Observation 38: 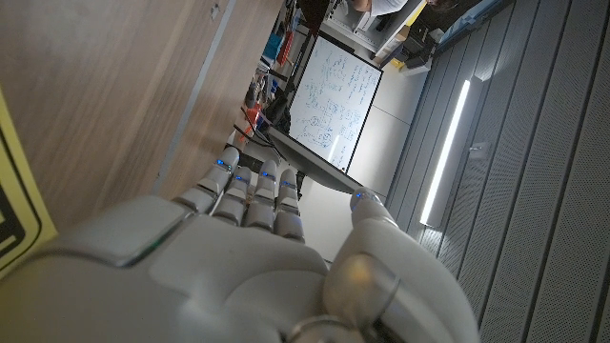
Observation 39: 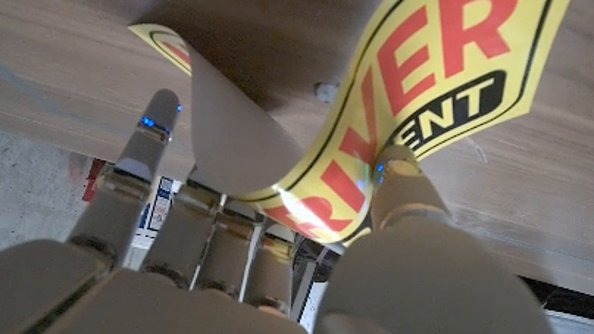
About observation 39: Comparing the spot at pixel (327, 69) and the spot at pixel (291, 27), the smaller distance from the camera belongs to the spot at pixel (291, 27).
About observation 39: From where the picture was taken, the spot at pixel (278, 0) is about 0.14 m away.
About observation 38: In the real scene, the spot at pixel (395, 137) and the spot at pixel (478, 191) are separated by 1.15 m, point to point.
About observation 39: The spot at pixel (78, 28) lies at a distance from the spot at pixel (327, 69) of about 0.15 m.
